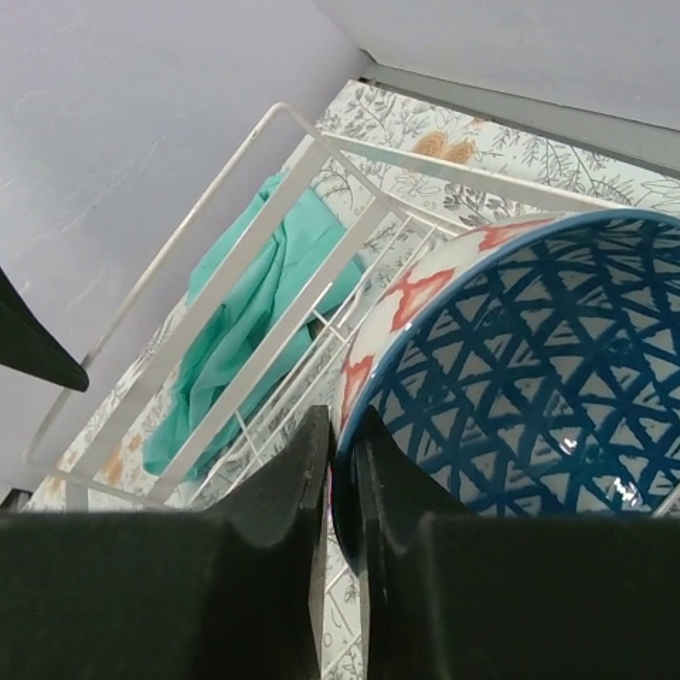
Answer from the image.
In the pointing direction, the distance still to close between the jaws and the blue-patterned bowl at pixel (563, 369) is 30 mm.
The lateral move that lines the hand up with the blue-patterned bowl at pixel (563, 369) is 71 mm to the right.
